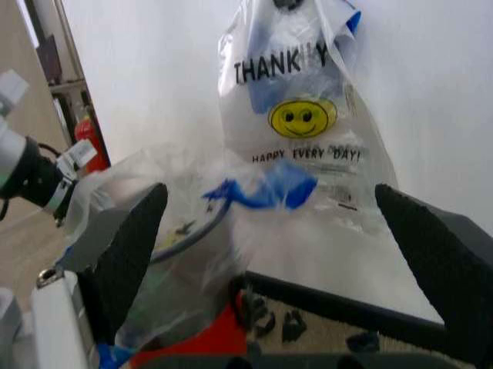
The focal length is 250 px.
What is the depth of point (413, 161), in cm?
39.4
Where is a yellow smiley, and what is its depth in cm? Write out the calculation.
Pixel: (293, 118)
Opposite edges: (269, 119), (336, 119)
Apparent size = 336 − 269 = 67 px
Real size ≈ 12.3 cm
Distance from the camera = focal length × real size / apparent size = 250 × 12.3 / 67 = 45.9 cm
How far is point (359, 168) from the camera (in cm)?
43.2
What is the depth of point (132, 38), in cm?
66.7
